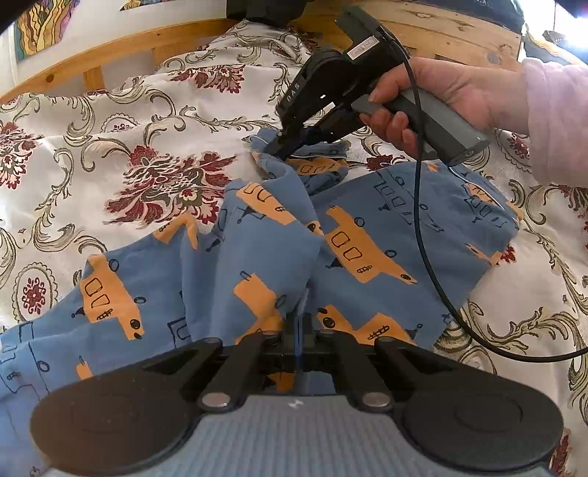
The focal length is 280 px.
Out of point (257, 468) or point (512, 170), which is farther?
point (512, 170)

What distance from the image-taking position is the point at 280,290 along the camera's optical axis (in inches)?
6.12

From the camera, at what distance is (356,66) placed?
19.3 cm

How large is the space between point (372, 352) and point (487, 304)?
169 mm

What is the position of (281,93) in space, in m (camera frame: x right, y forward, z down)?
(-0.026, 0.409, -0.279)

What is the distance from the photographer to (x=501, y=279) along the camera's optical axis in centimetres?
20.3

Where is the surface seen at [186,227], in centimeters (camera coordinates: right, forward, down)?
(-8.3, 19.4, -2.1)

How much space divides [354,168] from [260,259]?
7.72 inches

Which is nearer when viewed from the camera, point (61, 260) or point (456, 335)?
point (456, 335)

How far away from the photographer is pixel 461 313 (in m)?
0.18

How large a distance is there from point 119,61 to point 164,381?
2.390ft

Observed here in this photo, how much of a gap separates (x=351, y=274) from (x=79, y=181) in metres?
0.36

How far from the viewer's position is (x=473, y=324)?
0.18m

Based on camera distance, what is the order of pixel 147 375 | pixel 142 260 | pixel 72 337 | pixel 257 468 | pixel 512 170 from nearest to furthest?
pixel 257 468 < pixel 147 375 < pixel 72 337 < pixel 142 260 < pixel 512 170

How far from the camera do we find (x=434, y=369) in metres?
0.07

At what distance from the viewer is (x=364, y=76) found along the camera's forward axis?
0.664ft

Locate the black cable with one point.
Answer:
(434, 279)

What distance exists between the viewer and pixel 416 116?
0.608ft
